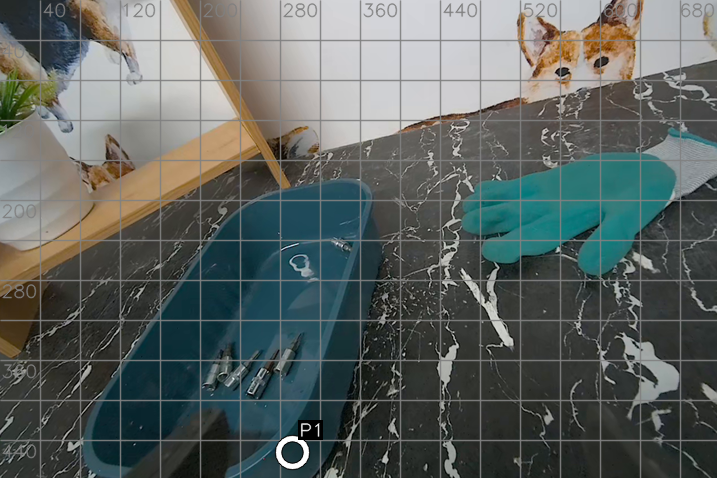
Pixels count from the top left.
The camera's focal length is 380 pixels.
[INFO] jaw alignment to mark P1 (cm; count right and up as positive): (-7, -12)
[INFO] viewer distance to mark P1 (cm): 21
